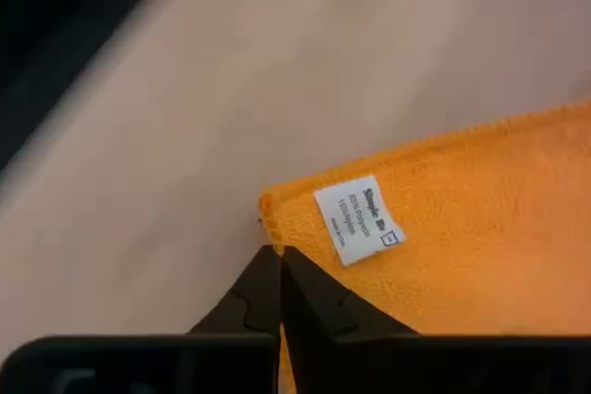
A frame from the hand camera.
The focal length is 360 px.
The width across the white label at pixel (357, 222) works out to 2 cm.
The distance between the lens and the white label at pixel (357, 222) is 12 cm.
